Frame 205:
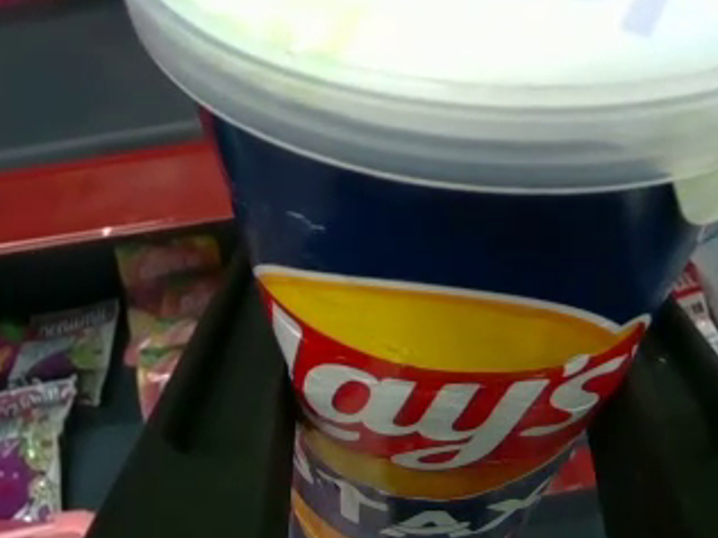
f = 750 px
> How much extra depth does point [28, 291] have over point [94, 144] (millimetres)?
483
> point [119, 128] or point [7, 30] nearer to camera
point [119, 128]
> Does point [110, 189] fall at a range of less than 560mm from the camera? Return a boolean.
True
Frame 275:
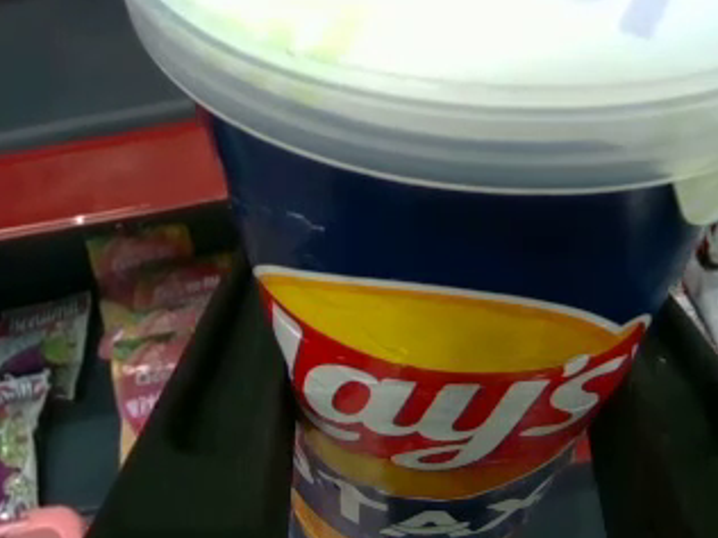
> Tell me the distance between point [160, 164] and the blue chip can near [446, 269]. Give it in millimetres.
305
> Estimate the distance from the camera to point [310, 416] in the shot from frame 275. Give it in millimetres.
90
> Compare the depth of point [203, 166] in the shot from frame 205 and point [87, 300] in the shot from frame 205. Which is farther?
point [87, 300] in the shot from frame 205
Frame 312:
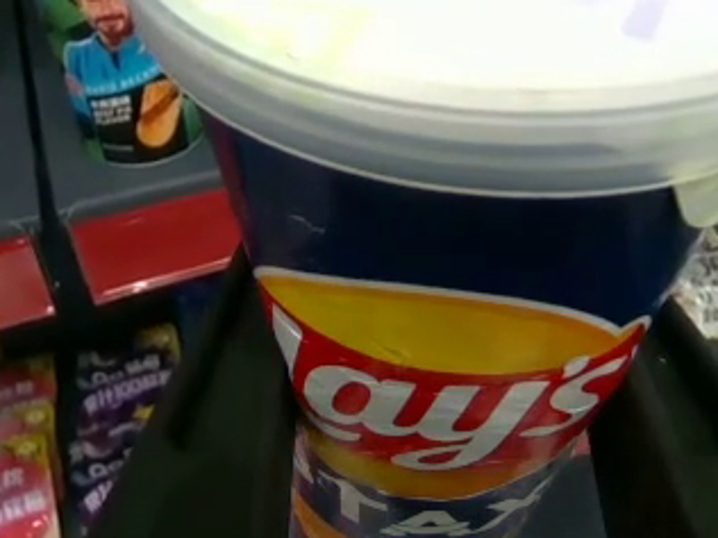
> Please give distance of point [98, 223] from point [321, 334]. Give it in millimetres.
294
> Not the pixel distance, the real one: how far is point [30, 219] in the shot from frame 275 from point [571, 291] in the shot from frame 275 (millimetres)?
338
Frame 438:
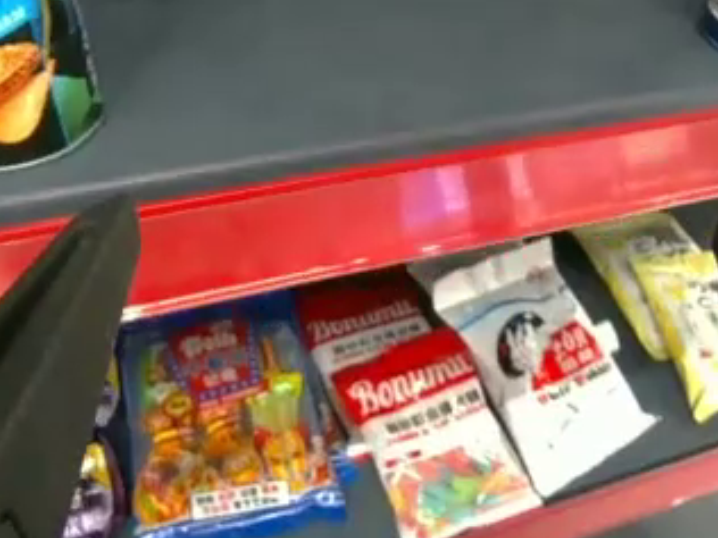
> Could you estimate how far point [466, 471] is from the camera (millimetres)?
616
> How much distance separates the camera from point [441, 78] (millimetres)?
306
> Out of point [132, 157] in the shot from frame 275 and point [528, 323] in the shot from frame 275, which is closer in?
point [528, 323] in the shot from frame 275
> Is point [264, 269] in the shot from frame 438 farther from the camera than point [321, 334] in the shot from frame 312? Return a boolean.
True
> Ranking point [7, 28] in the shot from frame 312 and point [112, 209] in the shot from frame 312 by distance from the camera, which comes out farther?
point [7, 28] in the shot from frame 312
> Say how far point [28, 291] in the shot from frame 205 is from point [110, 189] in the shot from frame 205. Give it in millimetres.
546
